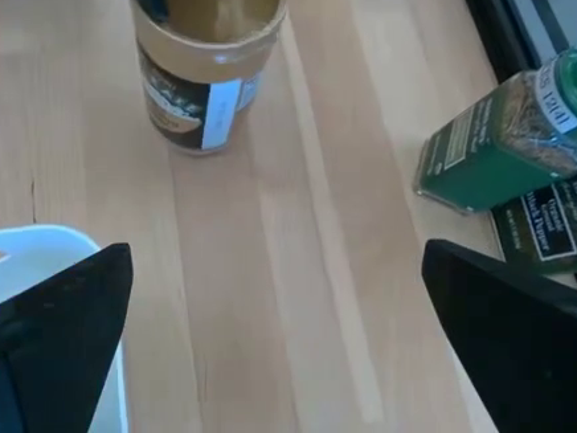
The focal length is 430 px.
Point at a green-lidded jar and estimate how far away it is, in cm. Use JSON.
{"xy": [568, 109], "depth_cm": 17.4}
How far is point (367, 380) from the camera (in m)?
0.23
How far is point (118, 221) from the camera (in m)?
0.23
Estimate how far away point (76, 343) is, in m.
0.07
